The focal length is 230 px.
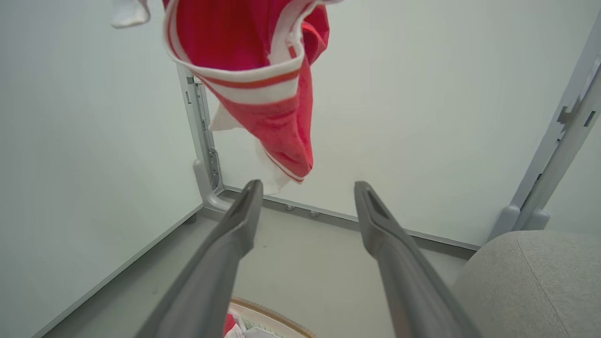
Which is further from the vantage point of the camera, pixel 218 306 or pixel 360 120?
pixel 360 120

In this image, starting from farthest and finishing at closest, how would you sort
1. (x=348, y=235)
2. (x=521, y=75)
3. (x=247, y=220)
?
1. (x=348, y=235)
2. (x=521, y=75)
3. (x=247, y=220)

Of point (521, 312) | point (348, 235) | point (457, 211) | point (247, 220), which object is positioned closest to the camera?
point (247, 220)

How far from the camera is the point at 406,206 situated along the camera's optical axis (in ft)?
2.271

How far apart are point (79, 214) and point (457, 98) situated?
0.886 meters

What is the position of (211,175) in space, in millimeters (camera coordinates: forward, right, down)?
(905, -349, 29)

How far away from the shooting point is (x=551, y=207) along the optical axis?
0.547 m

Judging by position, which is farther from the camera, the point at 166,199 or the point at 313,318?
the point at 166,199

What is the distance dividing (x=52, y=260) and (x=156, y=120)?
1.225ft

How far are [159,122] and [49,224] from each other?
318mm

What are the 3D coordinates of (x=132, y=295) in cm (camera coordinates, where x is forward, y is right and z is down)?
(59.6, -45.0, 34.4)

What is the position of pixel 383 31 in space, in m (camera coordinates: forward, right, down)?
(0.529, 0.195, -0.320)

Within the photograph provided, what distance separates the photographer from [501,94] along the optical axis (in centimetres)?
49.9

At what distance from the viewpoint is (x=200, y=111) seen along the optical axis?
78.2 centimetres

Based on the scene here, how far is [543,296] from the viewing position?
0.268 metres

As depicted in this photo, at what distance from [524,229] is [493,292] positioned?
0.398m

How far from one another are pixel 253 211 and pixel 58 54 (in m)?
0.560

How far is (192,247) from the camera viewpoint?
0.750 metres

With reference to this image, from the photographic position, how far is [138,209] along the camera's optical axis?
598 mm

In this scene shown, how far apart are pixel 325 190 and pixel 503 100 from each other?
1.695ft

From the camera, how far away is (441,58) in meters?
0.513

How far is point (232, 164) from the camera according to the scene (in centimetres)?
87.5

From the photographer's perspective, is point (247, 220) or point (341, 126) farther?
point (341, 126)
